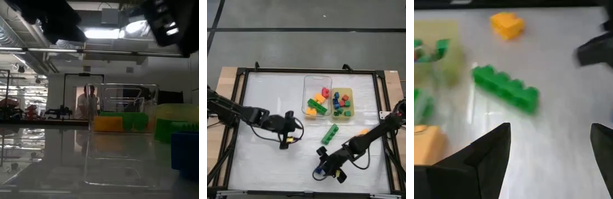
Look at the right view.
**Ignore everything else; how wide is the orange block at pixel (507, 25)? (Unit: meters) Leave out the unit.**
0.079

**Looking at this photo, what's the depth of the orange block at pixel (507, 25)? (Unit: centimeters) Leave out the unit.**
40.4

